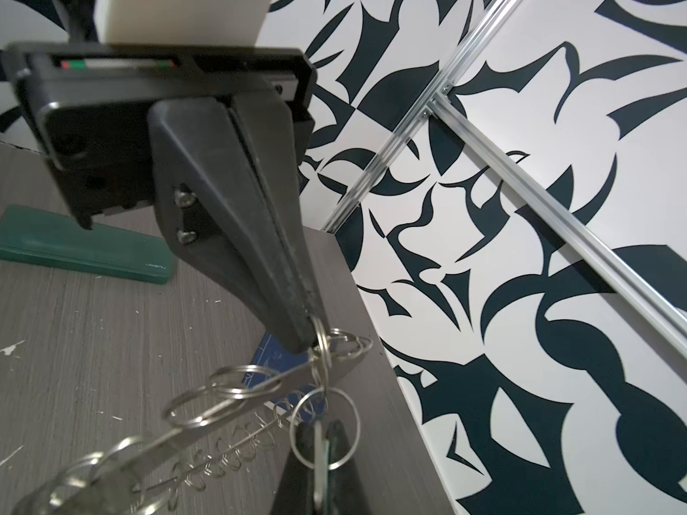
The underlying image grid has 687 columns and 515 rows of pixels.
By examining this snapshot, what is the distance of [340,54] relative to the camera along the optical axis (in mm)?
601

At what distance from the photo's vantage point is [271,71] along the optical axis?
0.124m

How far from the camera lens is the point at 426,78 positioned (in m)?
0.708

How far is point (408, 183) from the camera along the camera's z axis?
0.763 metres

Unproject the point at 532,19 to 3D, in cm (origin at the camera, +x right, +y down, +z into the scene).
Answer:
(35.0, -41.8, 60.9)

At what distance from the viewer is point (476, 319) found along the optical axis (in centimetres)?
60.2

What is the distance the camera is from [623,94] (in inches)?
19.50

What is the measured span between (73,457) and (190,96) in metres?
0.366

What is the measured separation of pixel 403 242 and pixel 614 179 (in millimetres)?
377

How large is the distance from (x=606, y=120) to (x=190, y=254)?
63.4 cm

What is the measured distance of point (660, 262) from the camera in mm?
440

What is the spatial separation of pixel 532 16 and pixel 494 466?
0.772m

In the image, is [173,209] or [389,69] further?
[389,69]

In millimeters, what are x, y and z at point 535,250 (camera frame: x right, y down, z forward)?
(326, -10, 549)

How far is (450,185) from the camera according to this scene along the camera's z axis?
68.1 cm

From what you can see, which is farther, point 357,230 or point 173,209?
point 357,230

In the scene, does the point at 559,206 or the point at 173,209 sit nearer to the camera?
the point at 173,209
